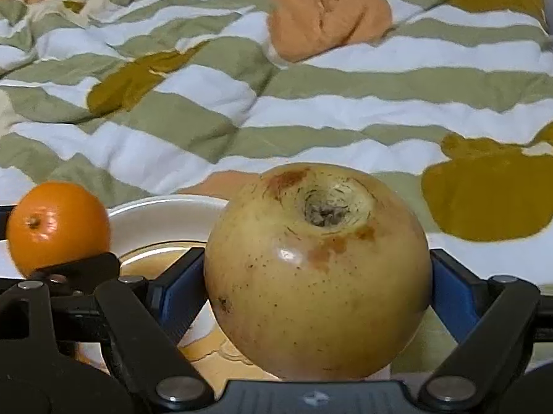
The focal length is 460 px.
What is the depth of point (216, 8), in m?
0.852
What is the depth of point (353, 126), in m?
0.633
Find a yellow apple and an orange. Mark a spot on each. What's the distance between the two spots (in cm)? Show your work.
Yellow apple: pixel (316, 258), depth ≈ 10.4 cm
Orange: pixel (59, 224), depth ≈ 19.1 cm
Difference across the image ≈ 12.0 cm
Depth difference = 19.1 − 10.4 = 8.7 cm
Straight-line distance = √(difference across the image² + depth difference²) = √(12.0² + 8.7²) = 14.8 cm
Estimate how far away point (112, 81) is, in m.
0.708
